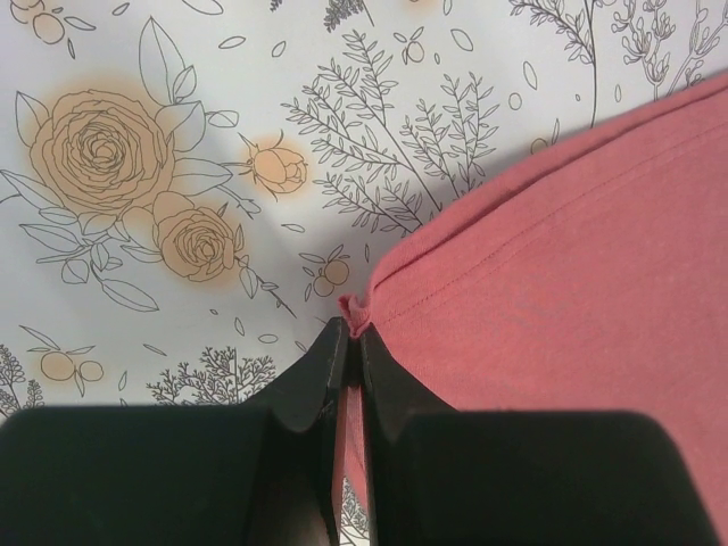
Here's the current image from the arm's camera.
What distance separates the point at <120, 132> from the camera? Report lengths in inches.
5.7 inches
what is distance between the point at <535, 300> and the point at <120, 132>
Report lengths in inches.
6.9 inches
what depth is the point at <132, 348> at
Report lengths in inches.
6.4 inches
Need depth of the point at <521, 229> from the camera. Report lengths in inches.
7.4 inches
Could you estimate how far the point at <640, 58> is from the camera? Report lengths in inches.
7.2 inches
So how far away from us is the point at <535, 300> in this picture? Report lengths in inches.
7.8 inches
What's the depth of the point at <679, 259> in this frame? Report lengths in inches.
8.4 inches
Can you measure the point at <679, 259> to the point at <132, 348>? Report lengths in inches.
9.7 inches
